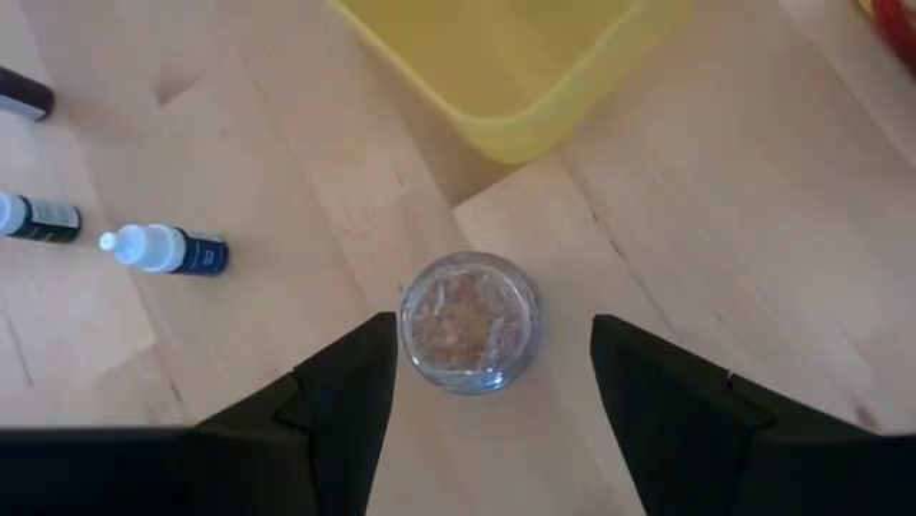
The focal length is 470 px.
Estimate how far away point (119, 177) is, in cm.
21.6
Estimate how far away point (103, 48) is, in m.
0.225
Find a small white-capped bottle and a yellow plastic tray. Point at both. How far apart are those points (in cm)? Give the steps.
Small white-capped bottle: pixel (163, 250), depth ≈ 16.9 cm
Yellow plastic tray: pixel (513, 63), depth ≈ 18.4 cm
Offset across the image ≈ 14.9 cm
Depth offset = 18.4 − 16.9 = 1.5 cm
Straight-line distance = √(offset across the image² + depth offset²) = √(14.9² + 1.5²) = 15.0 cm
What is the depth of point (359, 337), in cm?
8.9
